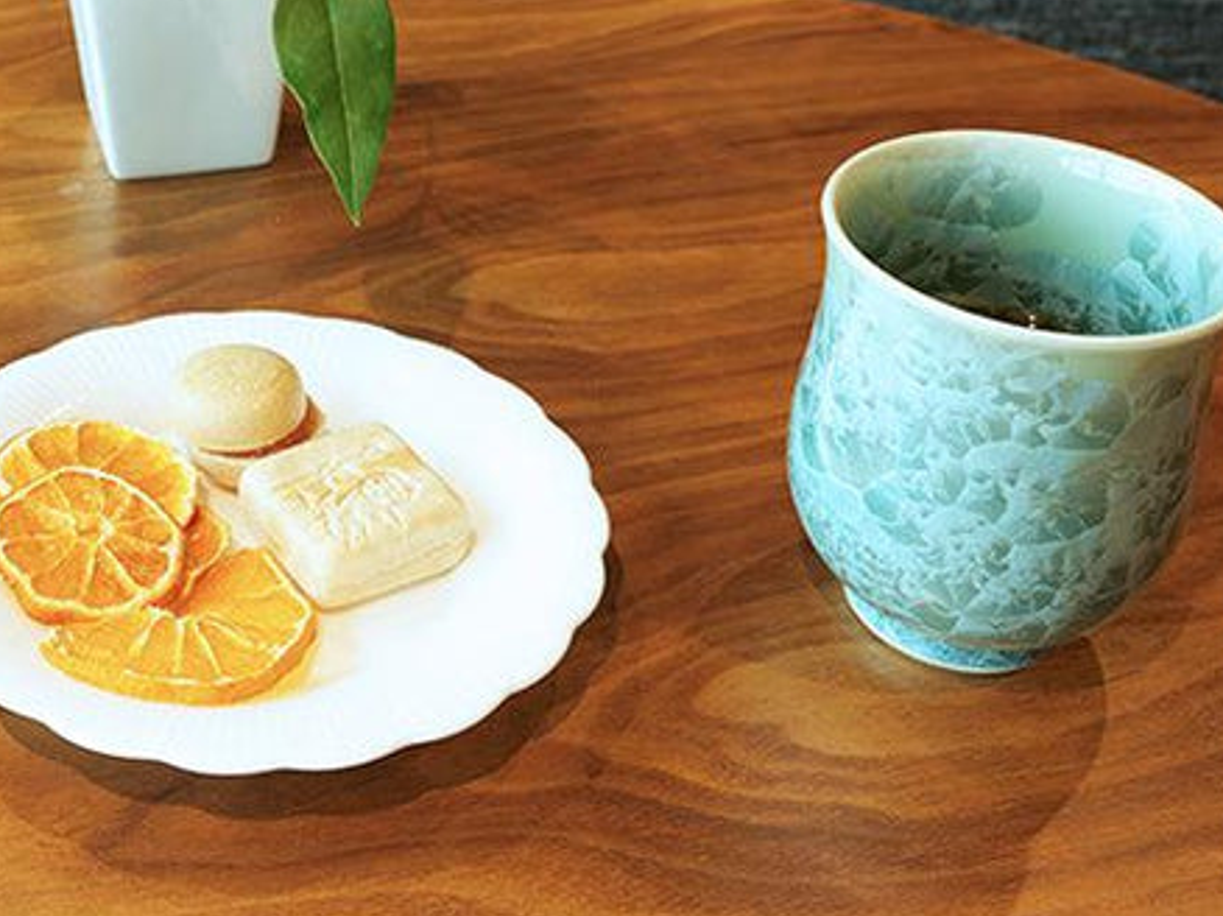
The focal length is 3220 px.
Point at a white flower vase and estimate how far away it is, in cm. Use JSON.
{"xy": [171, 32], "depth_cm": 85.4}
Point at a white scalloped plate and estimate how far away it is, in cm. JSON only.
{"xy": [364, 643], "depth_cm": 67.1}
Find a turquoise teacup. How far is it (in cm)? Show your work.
Location: (1009, 383)
Edges: (936, 663), (1065, 143)
Span in pixels = sqrt((1065 - 936)^2 + (663 - 143)^2) = 536 px
Real span: about 10.8 cm
Depth = focal length * real span / span in pixels = 3220 * 10.8 / 536 = 64.9 cm
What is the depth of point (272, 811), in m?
0.642
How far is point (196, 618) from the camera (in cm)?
66.8
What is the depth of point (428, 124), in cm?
90.1
